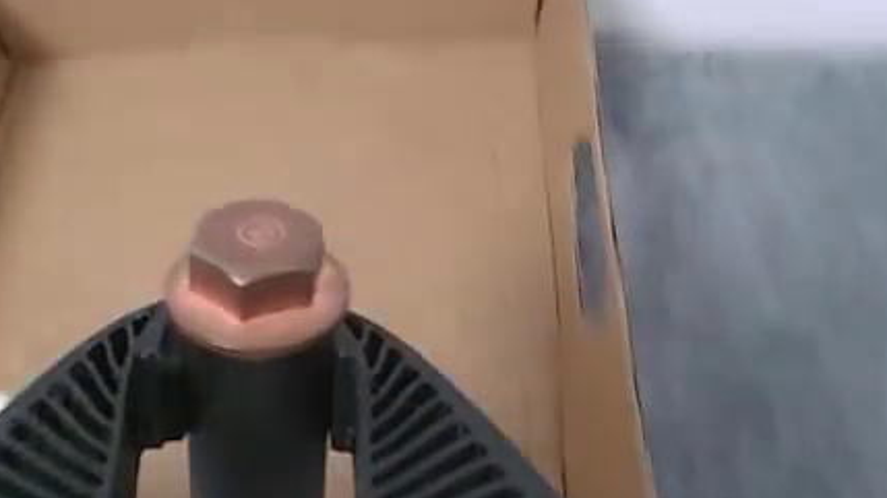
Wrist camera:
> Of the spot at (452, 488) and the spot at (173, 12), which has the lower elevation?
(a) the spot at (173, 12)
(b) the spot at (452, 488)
(a)
